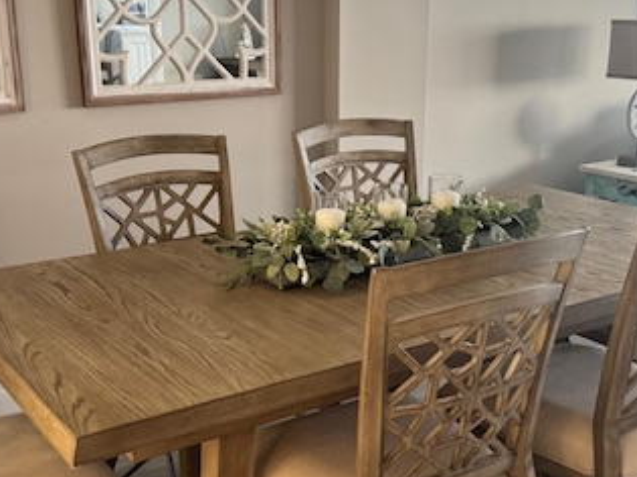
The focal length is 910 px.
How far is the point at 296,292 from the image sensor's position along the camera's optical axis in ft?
6.71

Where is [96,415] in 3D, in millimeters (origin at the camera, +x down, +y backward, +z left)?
(288, -1473, 361)

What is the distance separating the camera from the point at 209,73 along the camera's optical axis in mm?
3236

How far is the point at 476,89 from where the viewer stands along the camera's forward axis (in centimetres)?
402

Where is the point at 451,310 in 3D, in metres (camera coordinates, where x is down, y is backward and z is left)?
(0.12, -1.53, -0.22)

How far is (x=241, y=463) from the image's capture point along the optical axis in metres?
1.72

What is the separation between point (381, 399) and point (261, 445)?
487 mm

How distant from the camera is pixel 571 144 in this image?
14.7 feet

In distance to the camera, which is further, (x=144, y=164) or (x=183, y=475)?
(x=144, y=164)

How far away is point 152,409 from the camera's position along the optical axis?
150 cm

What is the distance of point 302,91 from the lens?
345 centimetres

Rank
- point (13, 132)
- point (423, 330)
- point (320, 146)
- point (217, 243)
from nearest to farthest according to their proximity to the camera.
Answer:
point (423, 330)
point (217, 243)
point (13, 132)
point (320, 146)

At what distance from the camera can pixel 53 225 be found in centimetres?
307

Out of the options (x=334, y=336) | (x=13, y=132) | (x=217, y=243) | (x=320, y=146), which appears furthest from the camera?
(x=320, y=146)

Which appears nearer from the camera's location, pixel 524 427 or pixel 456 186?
pixel 524 427

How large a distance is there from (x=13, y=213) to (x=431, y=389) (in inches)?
72.9

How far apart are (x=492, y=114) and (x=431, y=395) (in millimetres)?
2692

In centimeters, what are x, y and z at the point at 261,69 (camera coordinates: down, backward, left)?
(-61, -333, 20)

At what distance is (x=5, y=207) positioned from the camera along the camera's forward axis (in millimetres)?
2963

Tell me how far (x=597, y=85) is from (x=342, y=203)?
7.46 ft

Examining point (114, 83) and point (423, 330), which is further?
point (114, 83)

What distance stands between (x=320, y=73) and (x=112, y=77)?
0.82 m

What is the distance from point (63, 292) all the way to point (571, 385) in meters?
1.23
